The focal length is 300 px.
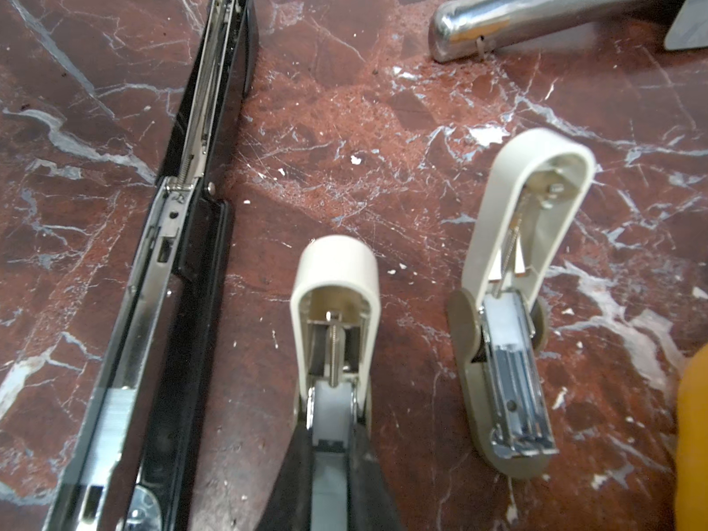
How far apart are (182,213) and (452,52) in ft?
0.59

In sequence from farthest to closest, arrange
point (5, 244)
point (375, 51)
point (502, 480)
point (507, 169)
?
point (375, 51), point (5, 244), point (502, 480), point (507, 169)

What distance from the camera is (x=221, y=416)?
12.1 centimetres

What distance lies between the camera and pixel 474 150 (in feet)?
0.58

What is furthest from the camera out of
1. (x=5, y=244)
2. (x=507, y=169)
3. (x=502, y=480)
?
(x=5, y=244)

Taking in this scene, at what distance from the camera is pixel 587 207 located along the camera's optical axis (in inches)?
6.55

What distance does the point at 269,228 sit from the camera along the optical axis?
0.15 m

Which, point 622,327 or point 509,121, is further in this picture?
point 509,121

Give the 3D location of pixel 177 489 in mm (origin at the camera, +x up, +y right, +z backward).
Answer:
(-78, -66, -105)

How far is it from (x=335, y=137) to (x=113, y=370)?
0.493 ft

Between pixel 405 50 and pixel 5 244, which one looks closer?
pixel 5 244

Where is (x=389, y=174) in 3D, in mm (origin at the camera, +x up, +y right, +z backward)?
(47, 18, -169)

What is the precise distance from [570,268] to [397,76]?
144 mm

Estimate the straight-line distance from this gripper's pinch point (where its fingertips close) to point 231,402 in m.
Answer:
0.05

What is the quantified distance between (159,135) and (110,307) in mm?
101

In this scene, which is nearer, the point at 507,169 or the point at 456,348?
the point at 507,169

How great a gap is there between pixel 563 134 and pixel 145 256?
22.5cm

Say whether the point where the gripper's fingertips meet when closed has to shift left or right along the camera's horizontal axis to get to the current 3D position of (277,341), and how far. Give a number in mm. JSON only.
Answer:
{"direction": "left", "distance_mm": 25}

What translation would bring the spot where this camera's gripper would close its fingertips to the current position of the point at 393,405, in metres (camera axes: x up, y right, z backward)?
(-0.004, 0.026, -0.033)

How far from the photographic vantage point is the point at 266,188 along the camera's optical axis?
16.2 cm

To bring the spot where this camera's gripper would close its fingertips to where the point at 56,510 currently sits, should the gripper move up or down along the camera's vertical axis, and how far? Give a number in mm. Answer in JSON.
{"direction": "down", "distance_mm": 17}

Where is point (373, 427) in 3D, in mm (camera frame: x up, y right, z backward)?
(-62, 7, -123)

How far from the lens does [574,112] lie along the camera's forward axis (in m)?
0.19

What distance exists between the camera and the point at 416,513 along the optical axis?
0.11 metres

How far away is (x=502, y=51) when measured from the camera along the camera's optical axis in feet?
0.68

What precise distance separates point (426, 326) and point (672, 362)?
0.10 meters

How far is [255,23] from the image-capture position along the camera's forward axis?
0.19 metres
